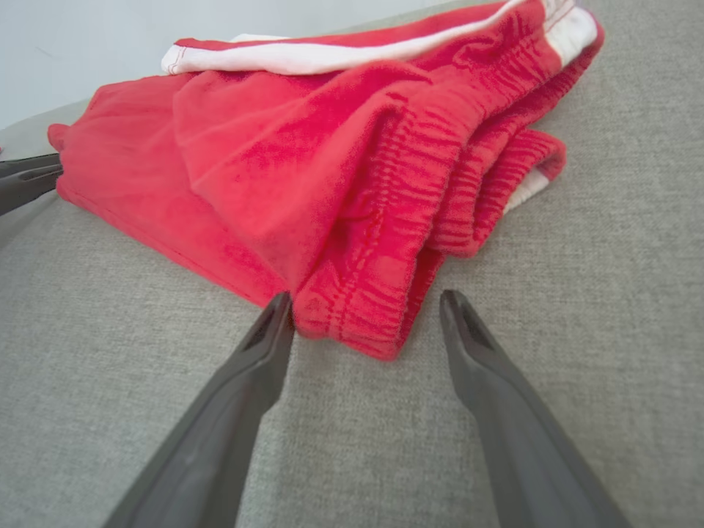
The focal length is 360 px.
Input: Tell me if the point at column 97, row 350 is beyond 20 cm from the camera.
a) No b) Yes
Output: a
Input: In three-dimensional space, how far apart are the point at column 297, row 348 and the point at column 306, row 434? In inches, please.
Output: 1.0 in
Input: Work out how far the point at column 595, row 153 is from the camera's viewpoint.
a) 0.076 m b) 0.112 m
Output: b
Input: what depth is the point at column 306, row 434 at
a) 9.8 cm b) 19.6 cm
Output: a
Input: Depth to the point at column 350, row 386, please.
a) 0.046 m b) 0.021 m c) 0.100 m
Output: c
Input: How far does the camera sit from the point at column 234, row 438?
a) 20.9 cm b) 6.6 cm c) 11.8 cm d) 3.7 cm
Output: b
